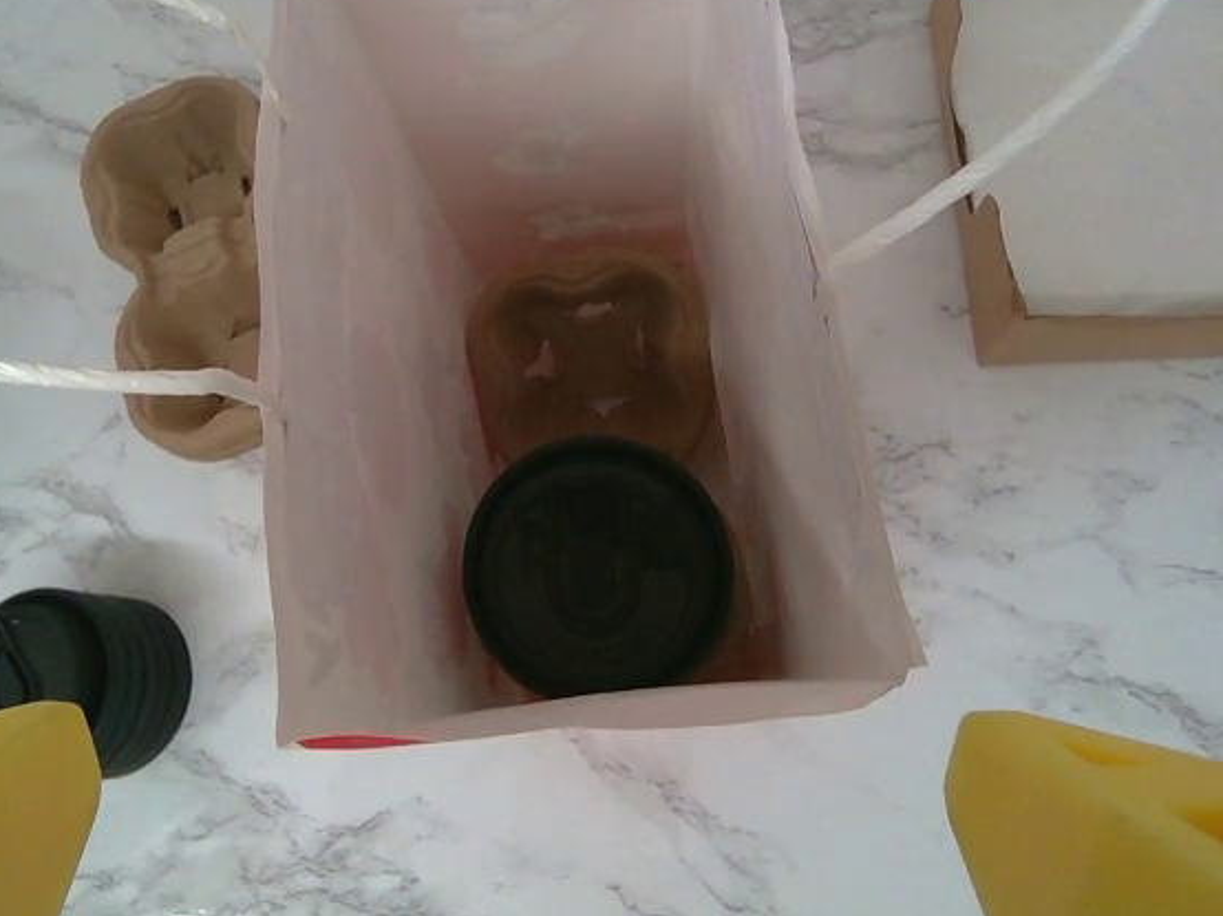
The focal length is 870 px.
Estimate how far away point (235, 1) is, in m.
0.568
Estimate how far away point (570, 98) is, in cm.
30.8
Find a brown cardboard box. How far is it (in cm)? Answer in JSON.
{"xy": [1113, 168], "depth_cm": 39.7}
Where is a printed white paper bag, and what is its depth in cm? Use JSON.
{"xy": [374, 321], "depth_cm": 26.0}
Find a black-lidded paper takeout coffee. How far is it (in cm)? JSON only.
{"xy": [599, 566], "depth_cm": 27.9}
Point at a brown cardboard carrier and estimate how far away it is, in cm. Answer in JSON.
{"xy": [583, 352], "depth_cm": 42.9}
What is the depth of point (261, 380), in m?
0.181
